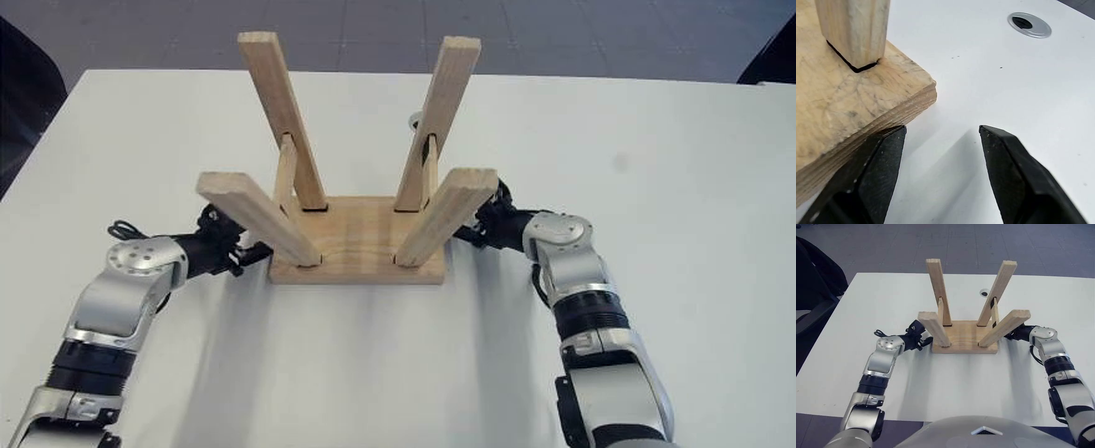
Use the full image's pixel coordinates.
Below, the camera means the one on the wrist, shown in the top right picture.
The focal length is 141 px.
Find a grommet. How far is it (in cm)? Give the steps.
Pixel: (1028, 24)
Opposite edges: (1009, 15), (1050, 34)
Apparent size = sqrt((1050 - 1009)**2 + (34 - 15)**2) = 45 px
Physical size ~ 6.8 cm
Distance from the camera = focal length * physical size / apparent size = 141 * 6.8 / 45 = 21.3 cm
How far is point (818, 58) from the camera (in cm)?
9.9
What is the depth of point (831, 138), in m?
0.076
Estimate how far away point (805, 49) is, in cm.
10.2
